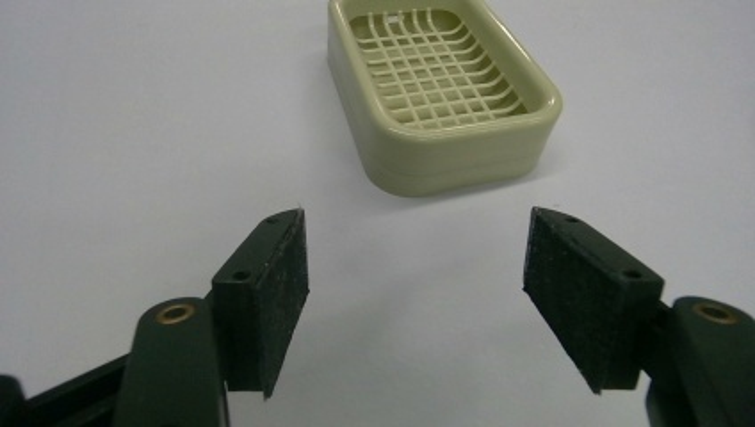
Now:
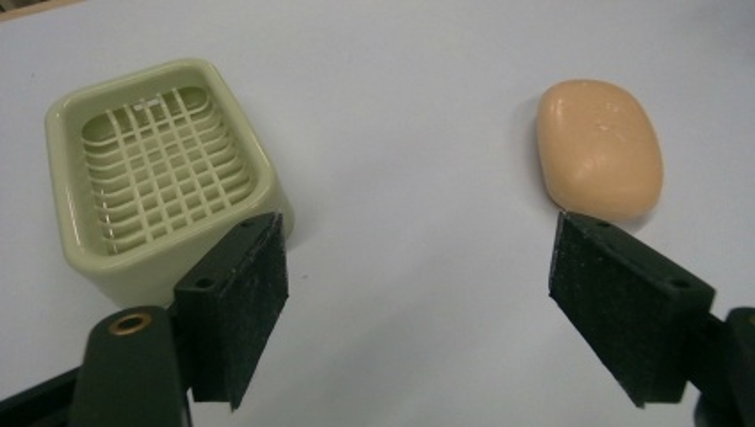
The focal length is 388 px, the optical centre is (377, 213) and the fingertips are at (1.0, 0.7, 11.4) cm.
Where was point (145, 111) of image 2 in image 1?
[398, 22]
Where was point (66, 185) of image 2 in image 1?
[361, 61]
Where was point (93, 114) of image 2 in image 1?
[358, 13]
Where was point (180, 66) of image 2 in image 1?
out of view
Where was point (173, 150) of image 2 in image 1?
[431, 61]
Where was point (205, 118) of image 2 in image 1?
[457, 41]
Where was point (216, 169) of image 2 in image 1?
[476, 87]
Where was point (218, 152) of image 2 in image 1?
[475, 72]
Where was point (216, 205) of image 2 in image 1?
[481, 116]
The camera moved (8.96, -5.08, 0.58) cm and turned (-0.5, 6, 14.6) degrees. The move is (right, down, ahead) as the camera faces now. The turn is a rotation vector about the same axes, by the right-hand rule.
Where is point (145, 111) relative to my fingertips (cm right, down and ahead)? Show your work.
In image 1: (398, 22)
Lens distortion: small
Without the rotation = (398, 22) rotated by (0.5, -6, -14.6) degrees = (308, 23)
Parallax in x = 308 - 145 = 163 px
Pixels from centre = 308 - 377 = -69 px
Depth = (focal length * move right - pixels from centre * move ahead) / parallax = (388 * 8.96 - (-69) * 0.58) / 163 = (3476.48 - (-40.02)) / 163 = 3516.5 / 163 = 21.6 cm
Right of the camera ~ -13.1 cm
Down from the camera ~ -5.8 cm
From the fingertips = (right, down, depth) - fingertips = (-13.1, -5.8, 21.6) - (1.0, 0.7, 11.4) = (-14.1, -6.5, 10.2) cm
Between the fingers? no
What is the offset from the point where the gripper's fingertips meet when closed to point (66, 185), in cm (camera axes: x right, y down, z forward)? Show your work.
In image 1: (361, 61)
Lens distortion: small
Without the rotation = (361, 61) rotated by (0.5, -6, -14.6) degrees = (281, 69)
Parallax in x = 281 - 66 = 215 px
Pixels from centre = 281 - 377 = -96 px
Depth = (focal length * move right - pixels from centre * move ahead) / parallax = (388 * 8.96 - (-96) * 0.58) / 215 = (3476.48 - (-55.68)) / 215 = 3532.16 / 215 = 16.4 cm
Right of the camera ~ -13.3 cm
Down from the camera ~ -1.2 cm
From the fingertips = (right, down, depth) - fingertips = (-13.3, -1.2, 16.4) - (1.0, 0.7, 11.4) = (-14.3, -1.9, 5.0) cm
Between the fingers? no
